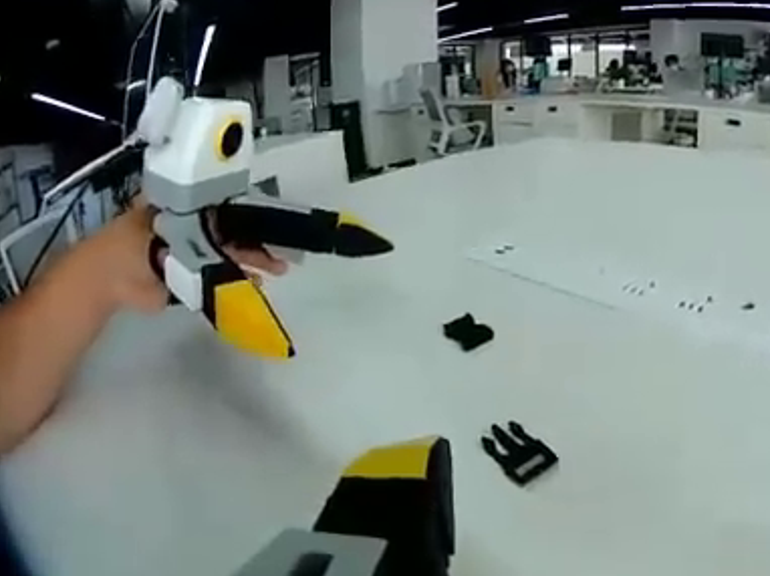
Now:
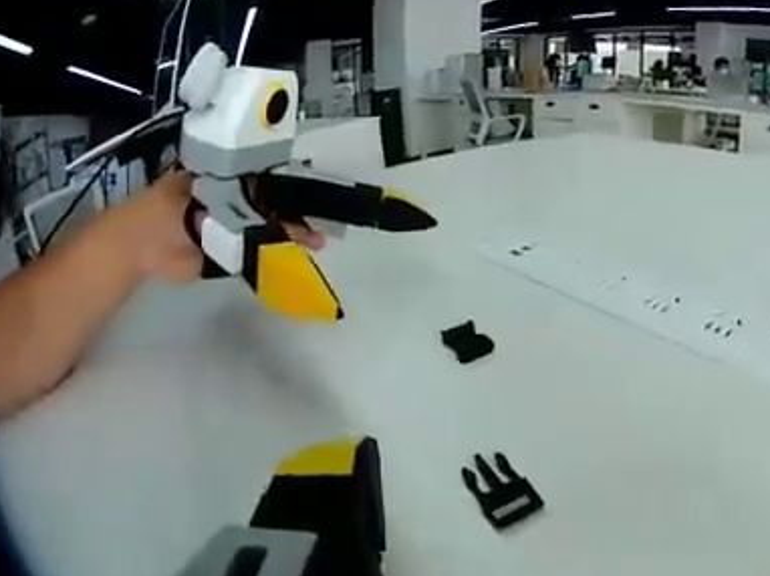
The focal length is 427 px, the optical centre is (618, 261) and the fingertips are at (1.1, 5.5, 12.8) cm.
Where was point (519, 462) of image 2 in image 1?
[531, 427]
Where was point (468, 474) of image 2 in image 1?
[487, 441]
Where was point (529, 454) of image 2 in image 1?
[539, 420]
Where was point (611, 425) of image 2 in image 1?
[608, 392]
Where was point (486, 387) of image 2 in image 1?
[492, 369]
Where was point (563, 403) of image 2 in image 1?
[563, 377]
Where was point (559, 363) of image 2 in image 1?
[554, 344]
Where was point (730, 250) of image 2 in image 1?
[697, 239]
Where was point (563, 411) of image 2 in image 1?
[564, 383]
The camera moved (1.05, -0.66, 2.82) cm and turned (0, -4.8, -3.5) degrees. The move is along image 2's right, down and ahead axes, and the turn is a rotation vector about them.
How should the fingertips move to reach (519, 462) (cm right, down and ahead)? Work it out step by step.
In image 1: (531, 427)
Lens distortion: too large to triangulate
Depth: about 15.1 cm
Right of the camera: about -3.9 cm
Down from the camera: about 7.9 cm
Offset = (right, down, depth) - fingertips = (-3.9, 7.9, 15.1) - (1.1, 5.5, 12.8) = (-5.0, 2.4, 2.3) cm
If I closed now, would that point be between the fingertips? no
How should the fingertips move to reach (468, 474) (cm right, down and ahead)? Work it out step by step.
In image 1: (487, 441)
Lens distortion: too large to triangulate
Depth: about 13.9 cm
Right of the camera: about -5.7 cm
Down from the camera: about 8.0 cm
Offset = (right, down, depth) - fingertips = (-5.7, 8.0, 13.9) - (1.1, 5.5, 12.8) = (-6.8, 2.5, 1.1) cm
If I closed now, would that point be between the fingertips? no
